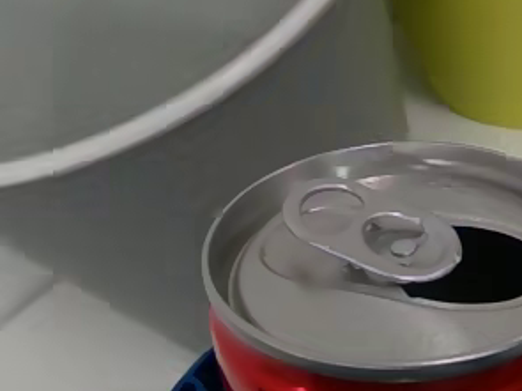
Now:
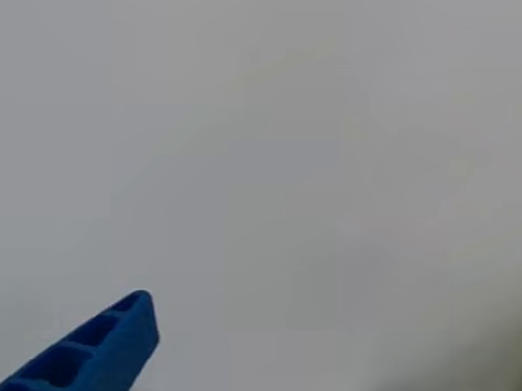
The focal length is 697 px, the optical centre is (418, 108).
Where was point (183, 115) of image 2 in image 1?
out of view
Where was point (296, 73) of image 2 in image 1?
out of view
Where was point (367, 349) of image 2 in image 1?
out of view
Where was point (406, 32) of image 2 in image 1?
out of view
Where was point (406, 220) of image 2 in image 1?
out of view
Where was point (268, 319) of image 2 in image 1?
out of view
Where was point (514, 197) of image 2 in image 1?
out of view
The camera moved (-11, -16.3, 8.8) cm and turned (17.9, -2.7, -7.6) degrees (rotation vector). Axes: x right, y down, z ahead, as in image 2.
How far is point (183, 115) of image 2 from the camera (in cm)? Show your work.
Same point in image 1: out of view, so can't triangulate
Depth by eye ≈ 17.3 cm
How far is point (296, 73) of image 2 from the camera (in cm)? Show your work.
Same point in image 1: out of view, so can't triangulate
Depth by eye ≈ 18.8 cm
